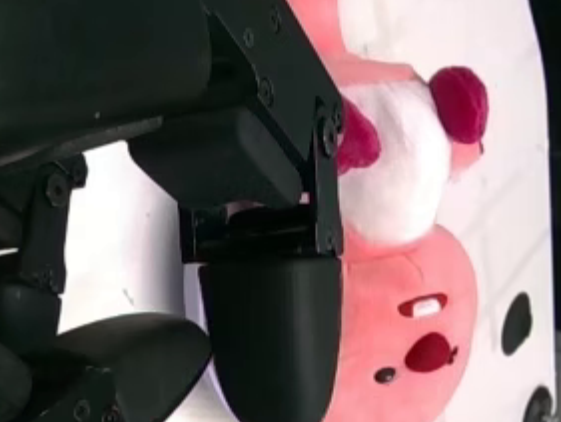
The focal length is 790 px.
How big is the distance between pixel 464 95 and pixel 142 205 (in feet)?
0.471

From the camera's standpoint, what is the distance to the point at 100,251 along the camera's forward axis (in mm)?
326

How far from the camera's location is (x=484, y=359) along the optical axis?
0.683m

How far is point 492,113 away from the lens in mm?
608

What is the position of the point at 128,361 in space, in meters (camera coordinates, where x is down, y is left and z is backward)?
(0.024, 0.024, -0.122)

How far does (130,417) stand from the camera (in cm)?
12.1

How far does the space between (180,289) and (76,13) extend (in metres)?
0.298

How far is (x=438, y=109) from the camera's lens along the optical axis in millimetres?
350

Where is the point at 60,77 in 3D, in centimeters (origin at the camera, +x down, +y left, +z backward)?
(-1.3, 2.1, -7.7)

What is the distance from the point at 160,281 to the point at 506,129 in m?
0.368

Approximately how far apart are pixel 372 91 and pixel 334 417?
0.146 meters

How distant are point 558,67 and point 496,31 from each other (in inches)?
14.74

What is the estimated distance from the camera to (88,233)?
319 mm

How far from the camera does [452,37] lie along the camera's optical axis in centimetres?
54.0

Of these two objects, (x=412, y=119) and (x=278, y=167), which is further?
(x=412, y=119)

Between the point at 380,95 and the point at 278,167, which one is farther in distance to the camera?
the point at 380,95

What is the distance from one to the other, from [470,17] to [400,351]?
290 millimetres

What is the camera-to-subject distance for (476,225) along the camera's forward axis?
0.622m

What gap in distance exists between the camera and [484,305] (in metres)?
0.661

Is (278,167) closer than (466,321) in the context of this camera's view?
Yes

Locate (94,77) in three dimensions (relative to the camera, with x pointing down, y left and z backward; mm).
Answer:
(-13, 19, -81)
